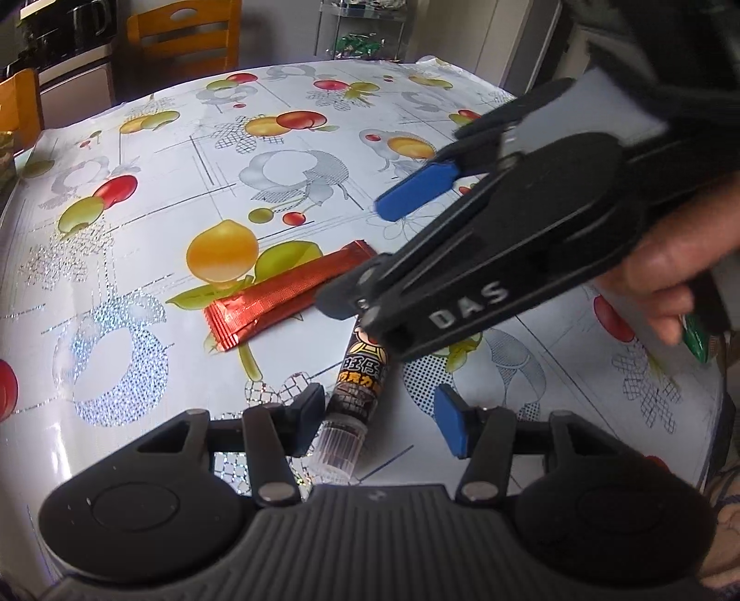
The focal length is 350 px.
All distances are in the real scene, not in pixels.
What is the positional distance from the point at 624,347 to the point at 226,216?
1.135 feet

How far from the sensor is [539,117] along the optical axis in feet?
0.365

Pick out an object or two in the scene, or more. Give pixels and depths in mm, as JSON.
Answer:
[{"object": "capped chocolate tube", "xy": [359, 393], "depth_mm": 150}, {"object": "desk", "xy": [139, 324], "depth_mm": 177}]

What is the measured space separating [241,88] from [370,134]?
0.246 metres

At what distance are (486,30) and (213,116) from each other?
96.43 inches

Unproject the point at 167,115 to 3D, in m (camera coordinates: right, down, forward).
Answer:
(-0.282, -0.262, 0.347)

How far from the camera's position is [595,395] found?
0.665 ft

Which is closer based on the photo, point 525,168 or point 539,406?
point 525,168

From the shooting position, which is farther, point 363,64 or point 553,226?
point 363,64

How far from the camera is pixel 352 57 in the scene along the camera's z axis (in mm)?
1184

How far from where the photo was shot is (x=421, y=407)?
182mm

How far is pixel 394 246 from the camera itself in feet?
0.835

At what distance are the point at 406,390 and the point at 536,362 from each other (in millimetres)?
96

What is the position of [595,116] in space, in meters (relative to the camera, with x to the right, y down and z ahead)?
(0.069, -0.060, 0.078)

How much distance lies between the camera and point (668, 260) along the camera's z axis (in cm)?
8.2

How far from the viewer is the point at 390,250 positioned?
0.250m

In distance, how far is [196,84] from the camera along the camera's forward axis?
421 millimetres

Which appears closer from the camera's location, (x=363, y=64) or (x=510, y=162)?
(x=510, y=162)
